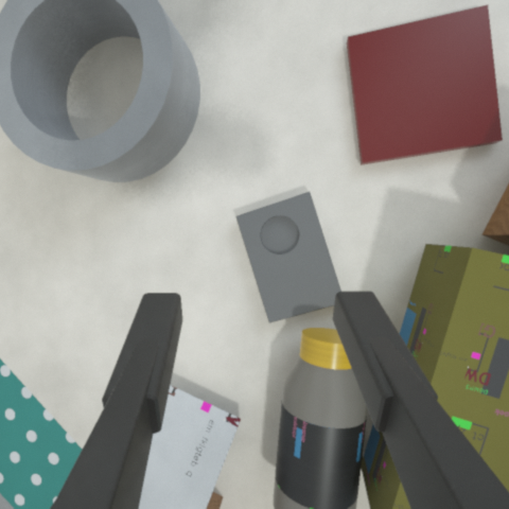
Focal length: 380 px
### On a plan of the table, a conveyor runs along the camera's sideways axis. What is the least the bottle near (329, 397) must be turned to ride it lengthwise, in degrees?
85°

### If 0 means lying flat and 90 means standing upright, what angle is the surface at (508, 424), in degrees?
0°

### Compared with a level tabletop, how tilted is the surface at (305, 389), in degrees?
40°

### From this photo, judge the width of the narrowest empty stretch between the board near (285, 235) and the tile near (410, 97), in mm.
32 mm

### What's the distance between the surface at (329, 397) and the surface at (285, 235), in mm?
89 mm

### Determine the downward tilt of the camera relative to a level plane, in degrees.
81°

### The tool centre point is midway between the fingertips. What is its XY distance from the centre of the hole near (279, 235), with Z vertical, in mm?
20 mm

